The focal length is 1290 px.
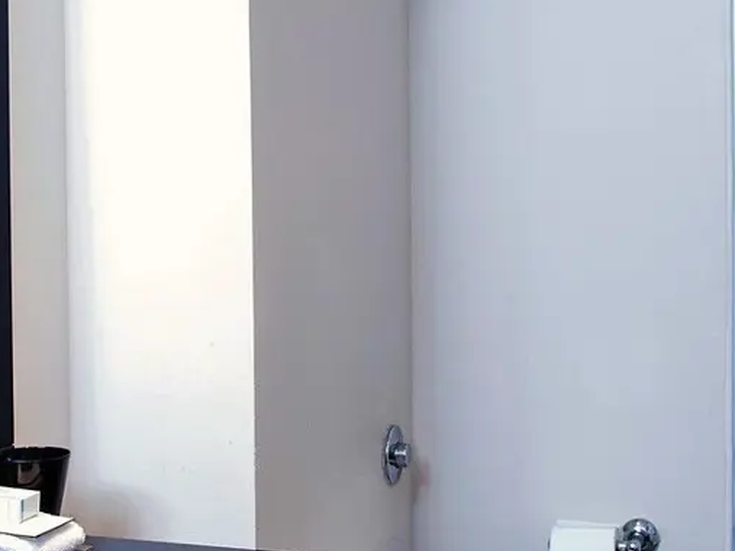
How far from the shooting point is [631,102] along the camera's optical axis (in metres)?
2.21

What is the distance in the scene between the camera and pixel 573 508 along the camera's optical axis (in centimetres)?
229

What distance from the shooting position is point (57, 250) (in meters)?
1.57

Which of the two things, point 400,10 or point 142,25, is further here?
point 400,10

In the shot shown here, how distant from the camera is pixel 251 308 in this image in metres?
1.55

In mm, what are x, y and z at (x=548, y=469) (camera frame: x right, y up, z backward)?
(316, -338, -2296)

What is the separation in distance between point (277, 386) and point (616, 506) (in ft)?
2.85

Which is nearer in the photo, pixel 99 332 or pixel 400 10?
pixel 99 332

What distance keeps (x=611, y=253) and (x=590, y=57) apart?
341 mm

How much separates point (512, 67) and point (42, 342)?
3.53ft

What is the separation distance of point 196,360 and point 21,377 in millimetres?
208

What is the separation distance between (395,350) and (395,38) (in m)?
0.54

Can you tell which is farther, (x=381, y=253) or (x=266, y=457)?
(x=381, y=253)

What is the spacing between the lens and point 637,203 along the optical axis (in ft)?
7.28

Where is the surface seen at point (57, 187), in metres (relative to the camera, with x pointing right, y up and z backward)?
(-0.38, 0.11, -1.57)

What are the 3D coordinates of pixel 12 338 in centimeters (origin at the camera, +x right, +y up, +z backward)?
(-41, -7, -148)

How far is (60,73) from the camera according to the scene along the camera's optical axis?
1.57 m

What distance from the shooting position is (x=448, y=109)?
232cm

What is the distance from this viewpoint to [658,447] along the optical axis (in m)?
2.24

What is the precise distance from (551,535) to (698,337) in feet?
1.39

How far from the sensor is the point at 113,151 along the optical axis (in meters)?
1.56
